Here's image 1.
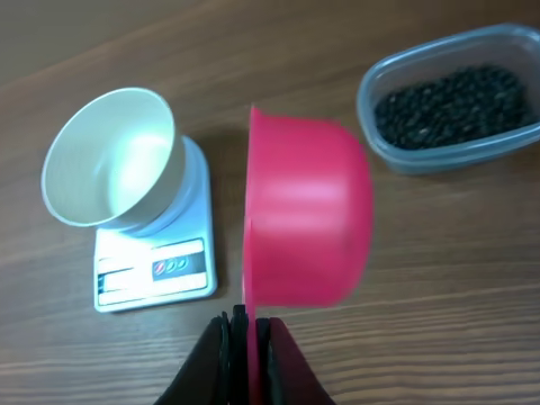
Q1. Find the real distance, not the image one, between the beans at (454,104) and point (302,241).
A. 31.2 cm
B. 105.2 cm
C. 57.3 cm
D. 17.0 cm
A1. A. 31.2 cm

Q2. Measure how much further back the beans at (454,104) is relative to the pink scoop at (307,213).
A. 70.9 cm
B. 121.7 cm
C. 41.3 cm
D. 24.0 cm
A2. D. 24.0 cm

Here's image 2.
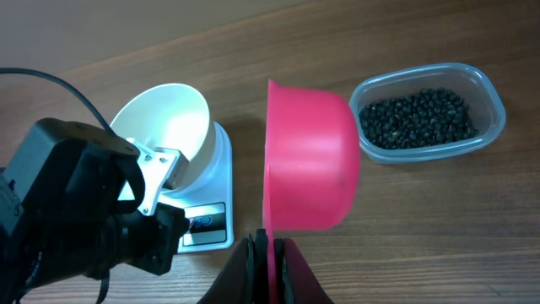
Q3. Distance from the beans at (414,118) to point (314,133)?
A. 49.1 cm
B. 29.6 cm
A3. B. 29.6 cm

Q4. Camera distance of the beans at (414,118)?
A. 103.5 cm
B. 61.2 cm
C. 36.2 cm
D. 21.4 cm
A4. C. 36.2 cm

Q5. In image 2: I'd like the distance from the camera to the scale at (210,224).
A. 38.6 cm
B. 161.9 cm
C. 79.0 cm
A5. A. 38.6 cm

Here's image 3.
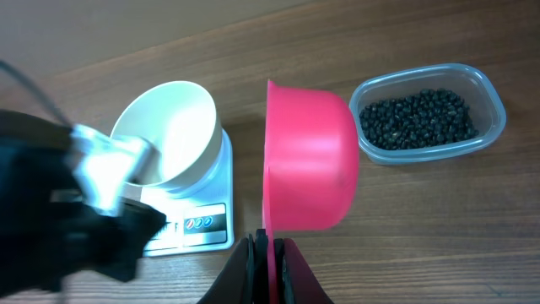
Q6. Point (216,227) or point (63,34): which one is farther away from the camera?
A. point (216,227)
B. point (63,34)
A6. B. point (63,34)

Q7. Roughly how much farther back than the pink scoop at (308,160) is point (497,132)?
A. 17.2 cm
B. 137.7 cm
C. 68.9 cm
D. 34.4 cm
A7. A. 17.2 cm

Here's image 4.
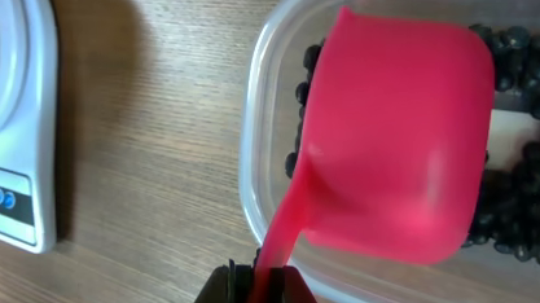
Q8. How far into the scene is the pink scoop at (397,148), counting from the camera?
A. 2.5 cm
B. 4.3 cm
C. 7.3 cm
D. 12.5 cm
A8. D. 12.5 cm

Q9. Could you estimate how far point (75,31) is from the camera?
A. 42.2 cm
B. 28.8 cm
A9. B. 28.8 cm

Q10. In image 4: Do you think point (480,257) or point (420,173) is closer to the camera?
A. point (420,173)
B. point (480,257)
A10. A. point (420,173)

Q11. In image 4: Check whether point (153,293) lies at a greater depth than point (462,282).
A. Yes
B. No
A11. A. Yes

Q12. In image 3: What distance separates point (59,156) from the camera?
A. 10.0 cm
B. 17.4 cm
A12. B. 17.4 cm

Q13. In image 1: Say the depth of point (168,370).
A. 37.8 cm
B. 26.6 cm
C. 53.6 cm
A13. A. 37.8 cm

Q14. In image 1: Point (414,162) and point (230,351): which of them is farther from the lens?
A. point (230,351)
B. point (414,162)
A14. B. point (414,162)

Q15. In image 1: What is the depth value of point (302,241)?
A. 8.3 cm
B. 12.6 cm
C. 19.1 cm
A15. B. 12.6 cm

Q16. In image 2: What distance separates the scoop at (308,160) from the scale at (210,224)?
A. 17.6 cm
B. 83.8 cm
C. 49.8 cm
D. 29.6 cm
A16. D. 29.6 cm

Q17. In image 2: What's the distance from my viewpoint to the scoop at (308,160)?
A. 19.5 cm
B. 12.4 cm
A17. B. 12.4 cm

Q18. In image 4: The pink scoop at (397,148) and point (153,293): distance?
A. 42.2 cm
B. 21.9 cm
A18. B. 21.9 cm

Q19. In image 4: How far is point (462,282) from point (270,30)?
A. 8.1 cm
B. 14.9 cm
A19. B. 14.9 cm

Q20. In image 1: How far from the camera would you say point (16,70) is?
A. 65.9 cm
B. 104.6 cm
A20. A. 65.9 cm

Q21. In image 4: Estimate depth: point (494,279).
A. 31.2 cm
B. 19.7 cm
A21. B. 19.7 cm

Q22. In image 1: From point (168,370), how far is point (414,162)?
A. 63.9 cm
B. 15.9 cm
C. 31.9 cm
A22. C. 31.9 cm

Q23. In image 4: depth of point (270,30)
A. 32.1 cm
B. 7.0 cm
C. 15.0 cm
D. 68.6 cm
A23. C. 15.0 cm

